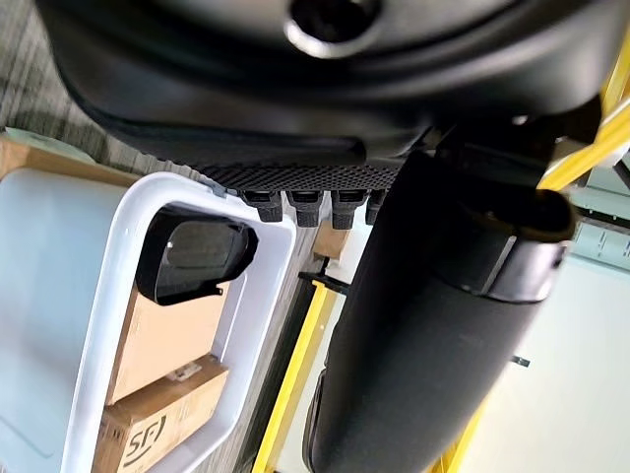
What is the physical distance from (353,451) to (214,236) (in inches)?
19.47

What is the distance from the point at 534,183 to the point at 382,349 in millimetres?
42

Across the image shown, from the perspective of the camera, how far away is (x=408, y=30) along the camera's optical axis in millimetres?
41

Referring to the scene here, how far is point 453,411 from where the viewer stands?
0.07 m

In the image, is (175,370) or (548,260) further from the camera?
(175,370)

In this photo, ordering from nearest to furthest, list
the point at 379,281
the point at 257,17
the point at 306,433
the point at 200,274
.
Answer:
the point at 257,17 → the point at 379,281 → the point at 306,433 → the point at 200,274

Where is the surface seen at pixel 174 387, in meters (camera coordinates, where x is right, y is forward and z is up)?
(-0.287, 0.557, -0.260)

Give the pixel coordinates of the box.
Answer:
(99, 336)

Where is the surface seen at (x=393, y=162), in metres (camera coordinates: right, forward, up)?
(0.018, 0.082, 0.024)

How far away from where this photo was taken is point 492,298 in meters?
0.05

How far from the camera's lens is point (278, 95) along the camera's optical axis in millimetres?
48

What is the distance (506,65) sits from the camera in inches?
1.69

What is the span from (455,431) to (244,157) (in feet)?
0.26

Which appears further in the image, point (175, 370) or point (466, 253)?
point (175, 370)

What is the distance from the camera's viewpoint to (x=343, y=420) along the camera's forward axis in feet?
0.24

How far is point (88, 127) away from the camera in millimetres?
645

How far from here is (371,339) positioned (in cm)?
6.3

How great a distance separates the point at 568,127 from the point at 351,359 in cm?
6.1
